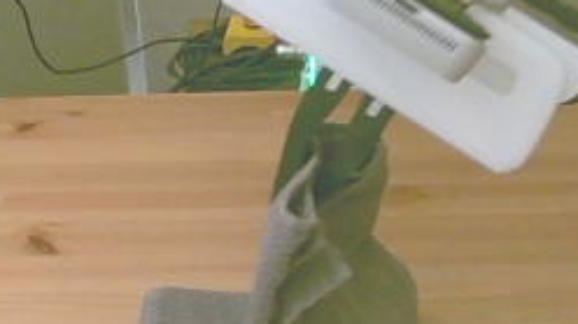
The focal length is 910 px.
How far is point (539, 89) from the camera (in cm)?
48.3
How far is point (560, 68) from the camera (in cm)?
47.7
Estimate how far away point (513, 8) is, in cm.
48.8
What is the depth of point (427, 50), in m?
0.49
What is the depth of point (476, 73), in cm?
49.1
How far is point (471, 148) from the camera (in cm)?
50.3
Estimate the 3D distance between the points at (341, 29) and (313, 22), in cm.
1.6
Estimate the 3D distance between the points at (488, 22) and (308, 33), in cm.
9.7
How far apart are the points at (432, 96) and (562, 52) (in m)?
0.07
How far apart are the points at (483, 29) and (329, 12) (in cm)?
8.3
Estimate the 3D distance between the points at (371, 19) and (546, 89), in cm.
10.0
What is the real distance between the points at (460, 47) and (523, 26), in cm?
3.4
